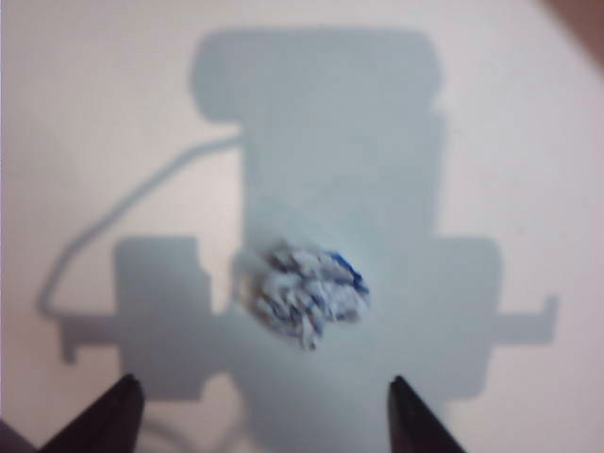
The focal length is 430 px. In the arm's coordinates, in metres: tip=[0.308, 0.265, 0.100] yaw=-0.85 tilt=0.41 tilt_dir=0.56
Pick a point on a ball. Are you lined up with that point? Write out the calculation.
Ball: pixel (308, 292)
Going straight down, the gripper lands at: (273, 307)
Gap right in the image ≈ 0.012 m
Gap up in the image ≈ 0.005 m
Image right, in the arm's axes = (cos(yaw), sin(yaw)) = (cos(-0.85), sin(-0.85)) = (0.660, -0.751)
Image up, in the arm's axes = (-sin(yaw), cos(yaw)) = (0.751, 0.660)
Move = gap right · image right + gap up · image up = 0.012 · (0.660, -0.751) + 0.005 · (0.751, 0.660) = (0.012, -0.006) m
Goal = tip + move = (0.308, 0.265) + (0.012, -0.006) = (0.320, 0.259) m
Length of the move = √(0.012² + (-0.006)²) = 0.013 m
Lined up (within 0.02 m)? 0.013 < 0.02, so yes
